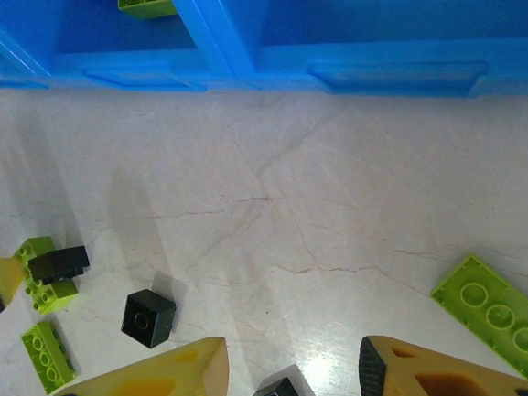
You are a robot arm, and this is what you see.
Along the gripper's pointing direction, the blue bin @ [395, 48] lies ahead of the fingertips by 9.7 cm.
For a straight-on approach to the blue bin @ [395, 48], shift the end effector 4.3 cm to the right and 7.1 cm up.
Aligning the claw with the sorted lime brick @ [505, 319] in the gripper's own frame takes 11.0 cm to the right and 5.4 cm down.
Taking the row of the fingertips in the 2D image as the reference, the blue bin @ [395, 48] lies above it.
